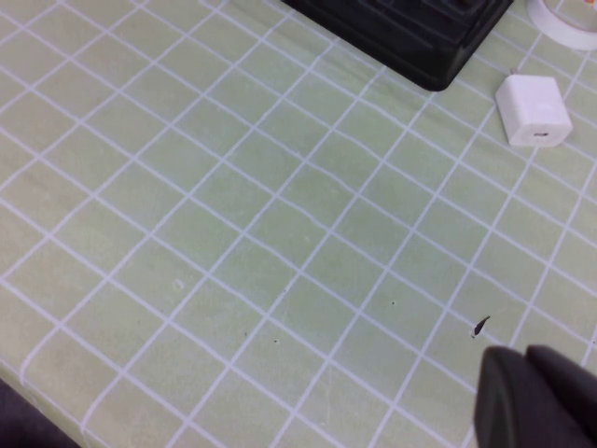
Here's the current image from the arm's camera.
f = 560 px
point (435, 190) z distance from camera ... 452mm
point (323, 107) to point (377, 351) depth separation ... 93mm
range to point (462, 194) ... 455mm
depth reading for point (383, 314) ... 394mm
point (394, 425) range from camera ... 360mm
